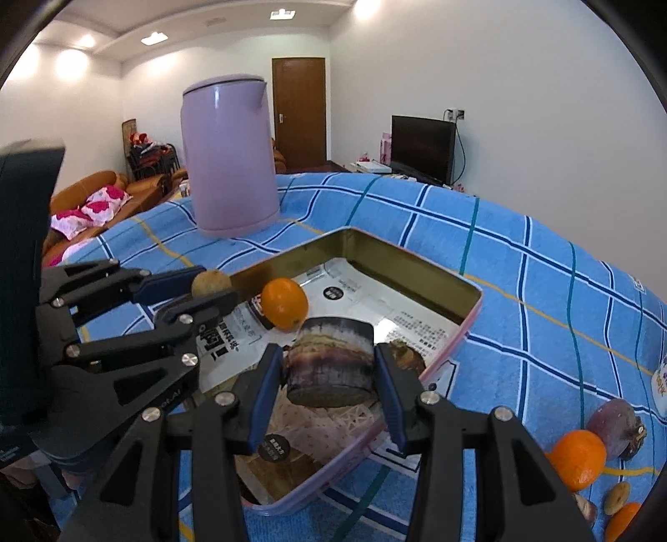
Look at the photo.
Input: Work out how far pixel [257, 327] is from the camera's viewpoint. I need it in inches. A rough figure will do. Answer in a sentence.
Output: Along the camera's viewing axis, pixel [257, 327] is 8 in out.
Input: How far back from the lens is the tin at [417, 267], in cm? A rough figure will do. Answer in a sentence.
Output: From where the picture was taken, the tin at [417, 267] is about 21 cm away.
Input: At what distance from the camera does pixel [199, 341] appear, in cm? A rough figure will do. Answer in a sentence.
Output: Pixel [199, 341] sits 18 cm from the camera.
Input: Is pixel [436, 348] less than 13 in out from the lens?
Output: yes
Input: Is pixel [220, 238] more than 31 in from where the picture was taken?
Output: no
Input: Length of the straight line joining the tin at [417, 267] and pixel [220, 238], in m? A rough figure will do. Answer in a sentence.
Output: The vector from the tin at [417, 267] to pixel [220, 238] has a length of 0.27 m.
